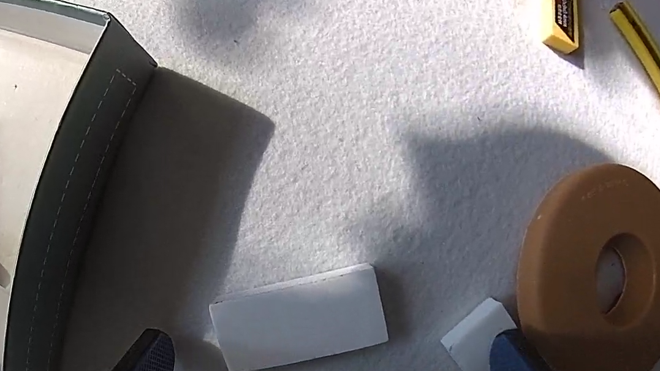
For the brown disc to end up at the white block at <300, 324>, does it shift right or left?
Left

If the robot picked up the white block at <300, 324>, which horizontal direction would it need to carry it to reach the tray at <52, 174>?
Left

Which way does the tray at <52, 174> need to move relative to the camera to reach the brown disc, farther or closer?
Farther

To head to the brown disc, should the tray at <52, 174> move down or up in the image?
Down

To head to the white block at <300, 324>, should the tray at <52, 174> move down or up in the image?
Down

